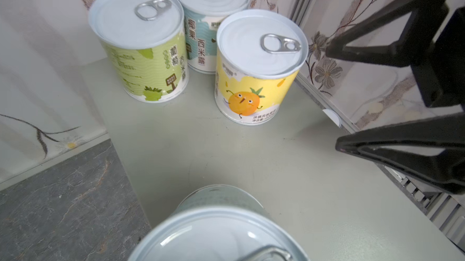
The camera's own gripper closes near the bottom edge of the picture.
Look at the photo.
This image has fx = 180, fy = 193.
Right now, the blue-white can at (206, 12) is 7.0 inches from the gripper tips.
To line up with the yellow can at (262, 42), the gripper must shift right.
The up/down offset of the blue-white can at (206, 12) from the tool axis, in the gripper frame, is 4.8 inches up.
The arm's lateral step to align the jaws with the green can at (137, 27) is 2.5 inches left.
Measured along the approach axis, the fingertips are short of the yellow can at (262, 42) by 4.2 inches.
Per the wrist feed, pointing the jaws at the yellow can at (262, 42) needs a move up.
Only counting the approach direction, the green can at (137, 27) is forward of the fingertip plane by 4.4 inches.
